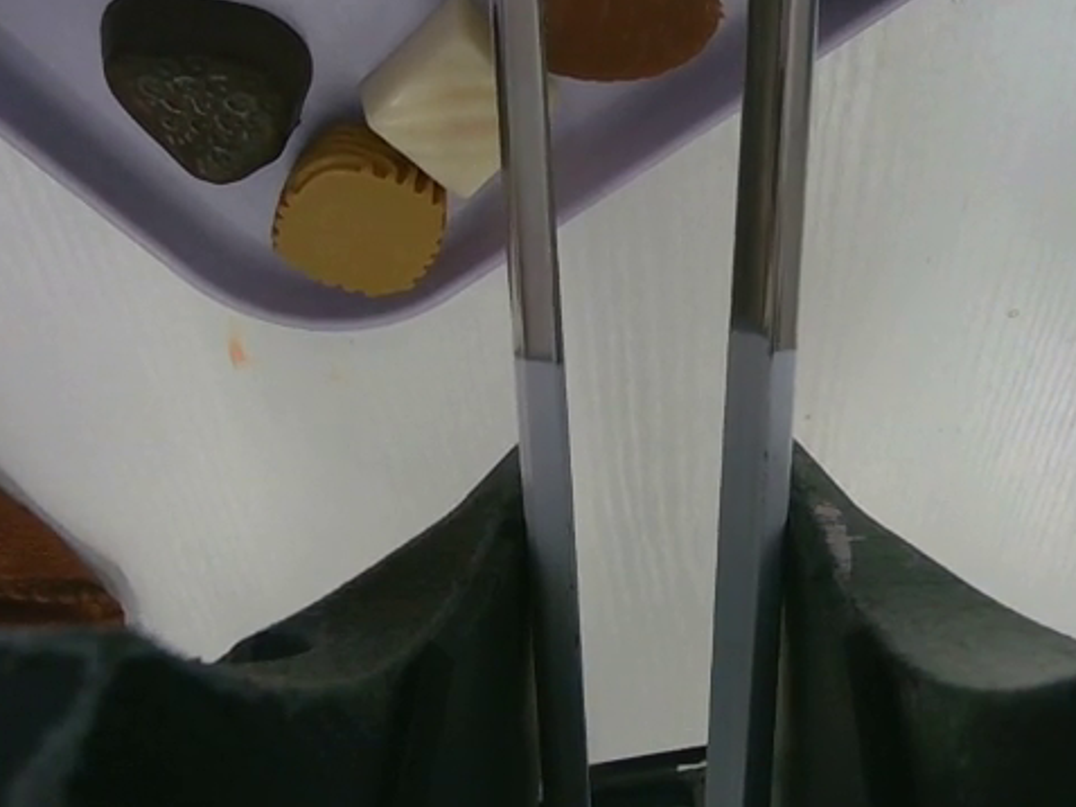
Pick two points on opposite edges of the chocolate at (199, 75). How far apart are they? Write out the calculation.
Actual span ≈ 2.8 cm
Edges: (178, 162), (219, 0)
Apparent span = √((219 - 178)² + (162 - 0)²) = 167 px
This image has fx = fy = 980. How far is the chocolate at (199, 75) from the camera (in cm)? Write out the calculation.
Depth = focal length · actual span / apparent span = 980 · 2.8 / 167 = 16.4 cm
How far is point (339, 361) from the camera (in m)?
0.22
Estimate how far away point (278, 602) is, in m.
0.26
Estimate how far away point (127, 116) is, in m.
0.17
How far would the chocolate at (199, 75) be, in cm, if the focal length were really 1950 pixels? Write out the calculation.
Depth = focal length · actual span / apparent span = 1950 · 2.8 / 167 = 32.7 cm
